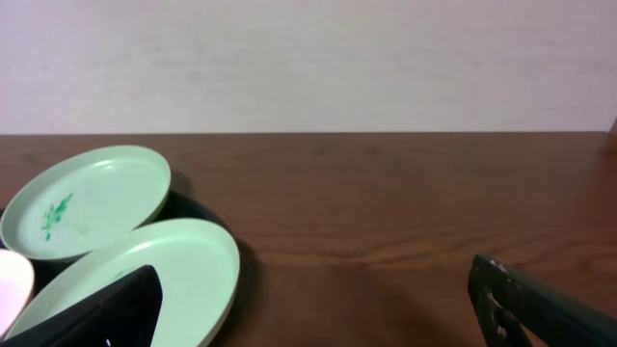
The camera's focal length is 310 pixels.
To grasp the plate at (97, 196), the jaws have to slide left.
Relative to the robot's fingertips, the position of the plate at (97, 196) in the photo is higher.
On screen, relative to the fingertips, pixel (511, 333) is lower.
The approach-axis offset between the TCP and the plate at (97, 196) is 10.9 in.
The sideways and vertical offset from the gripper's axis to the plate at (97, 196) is 10.6 in to the left and 4.8 in down.
